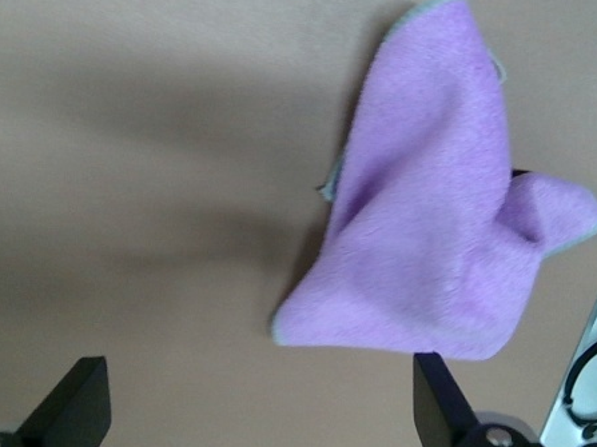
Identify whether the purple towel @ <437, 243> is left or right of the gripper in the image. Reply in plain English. Horizontally, the purple towel @ <437, 243> is offset from the gripper to the right.
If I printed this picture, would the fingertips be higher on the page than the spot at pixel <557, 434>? Yes.
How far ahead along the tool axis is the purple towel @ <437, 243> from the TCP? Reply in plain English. The forward distance from the fingertips along the gripper's axis to the purple towel @ <437, 243> is 0.084m.
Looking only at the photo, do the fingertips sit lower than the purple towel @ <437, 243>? Yes.
